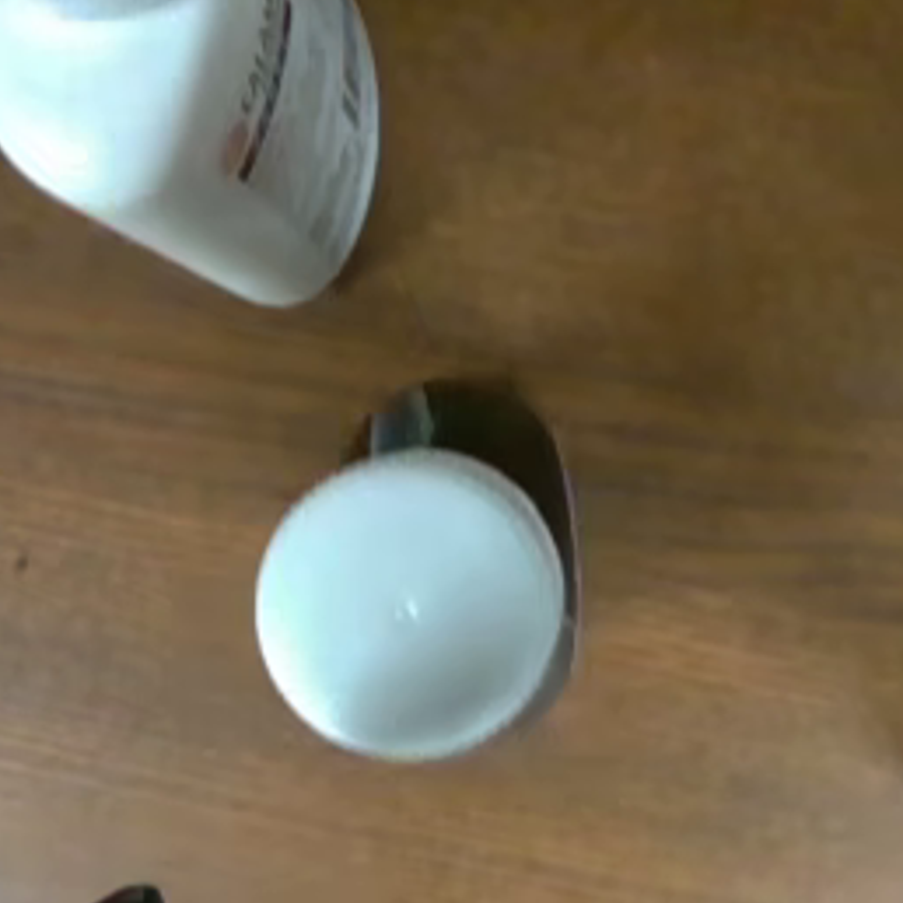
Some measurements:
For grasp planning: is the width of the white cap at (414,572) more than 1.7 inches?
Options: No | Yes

No

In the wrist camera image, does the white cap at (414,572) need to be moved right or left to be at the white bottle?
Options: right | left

left

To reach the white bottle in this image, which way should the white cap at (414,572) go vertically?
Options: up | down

up

